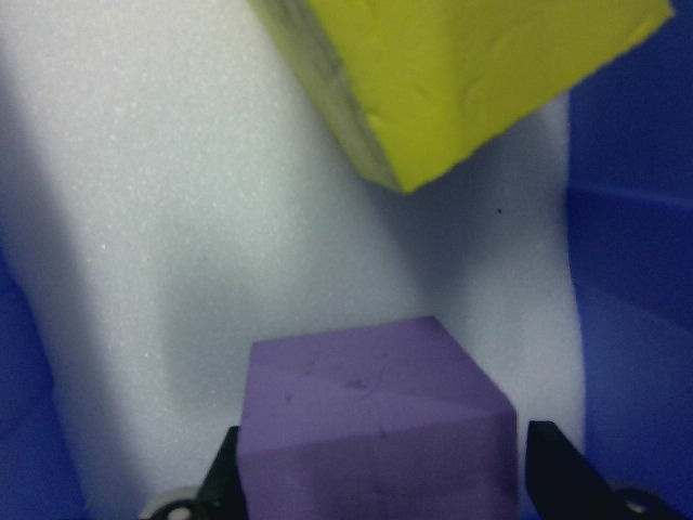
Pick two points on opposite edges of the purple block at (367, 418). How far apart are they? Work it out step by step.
Real span ≈ 6.1 cm
Edges: (242, 418), (515, 418)
Span in the image = 515 - 242 = 273 px
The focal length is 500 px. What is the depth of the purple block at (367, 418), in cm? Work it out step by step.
Distance = focal length × real span / span in the image = 500 × 6.1 / 273 = 11.2 cm
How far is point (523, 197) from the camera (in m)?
0.16
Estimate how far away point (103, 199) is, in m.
0.14
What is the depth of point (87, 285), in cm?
14.7
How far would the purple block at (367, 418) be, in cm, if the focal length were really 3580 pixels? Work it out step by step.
Distance = focal length × real span / span in the image = 3580 × 6.1 / 273 = 80.0 cm
